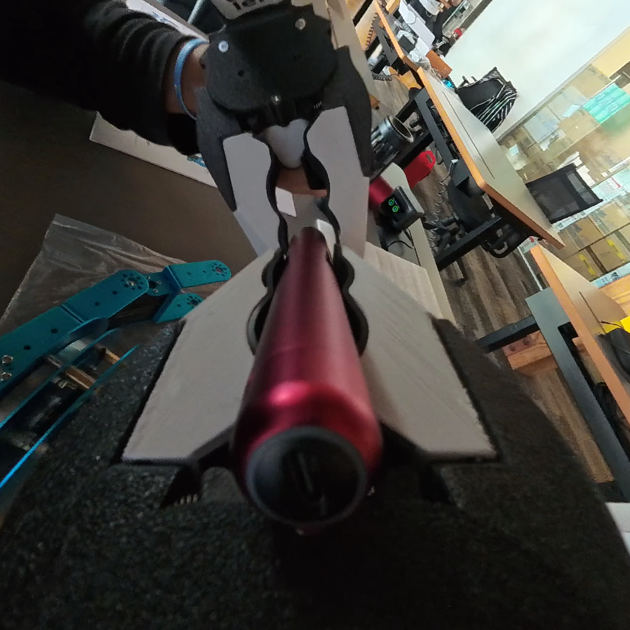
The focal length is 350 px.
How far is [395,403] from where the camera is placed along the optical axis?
2.91 inches

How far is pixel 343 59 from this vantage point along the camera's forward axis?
0.180 m

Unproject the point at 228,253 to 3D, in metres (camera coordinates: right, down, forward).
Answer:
(-0.107, -0.080, 0.432)

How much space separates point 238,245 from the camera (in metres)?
0.449

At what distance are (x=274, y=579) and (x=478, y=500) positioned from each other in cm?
3.3

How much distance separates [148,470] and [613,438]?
49.80 inches

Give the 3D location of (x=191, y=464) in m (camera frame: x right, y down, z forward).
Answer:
(-0.022, 0.025, 0.065)

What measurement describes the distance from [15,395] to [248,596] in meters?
0.181

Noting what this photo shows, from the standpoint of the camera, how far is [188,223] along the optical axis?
1.368ft

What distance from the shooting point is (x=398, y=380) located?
7.9 cm

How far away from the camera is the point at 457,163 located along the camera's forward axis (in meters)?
1.695

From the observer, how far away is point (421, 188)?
3.252 m

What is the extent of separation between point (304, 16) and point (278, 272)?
0.157 meters

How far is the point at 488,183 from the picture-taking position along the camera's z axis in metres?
1.530

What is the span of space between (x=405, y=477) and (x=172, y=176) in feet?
1.545

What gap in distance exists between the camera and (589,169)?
3.898 m

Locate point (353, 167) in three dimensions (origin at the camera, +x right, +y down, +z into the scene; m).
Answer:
(0.020, -0.079, 0.180)

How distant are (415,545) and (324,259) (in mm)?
80
